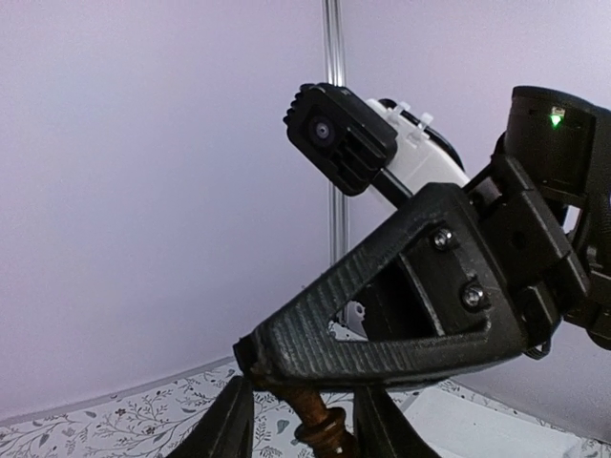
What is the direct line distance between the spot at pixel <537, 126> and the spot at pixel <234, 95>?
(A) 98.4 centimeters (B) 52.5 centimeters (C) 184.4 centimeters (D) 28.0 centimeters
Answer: (B) 52.5 centimeters
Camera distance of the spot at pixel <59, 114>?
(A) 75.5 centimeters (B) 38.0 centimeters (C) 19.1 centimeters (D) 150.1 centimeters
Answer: (B) 38.0 centimeters
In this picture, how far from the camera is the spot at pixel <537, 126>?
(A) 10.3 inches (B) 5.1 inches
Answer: (B) 5.1 inches
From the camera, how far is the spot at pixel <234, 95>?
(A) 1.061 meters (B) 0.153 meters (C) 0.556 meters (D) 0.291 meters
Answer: (C) 0.556 meters
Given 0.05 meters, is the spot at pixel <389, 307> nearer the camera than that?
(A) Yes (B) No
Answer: (B) No
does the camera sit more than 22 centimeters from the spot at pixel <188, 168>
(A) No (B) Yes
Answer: (B) Yes
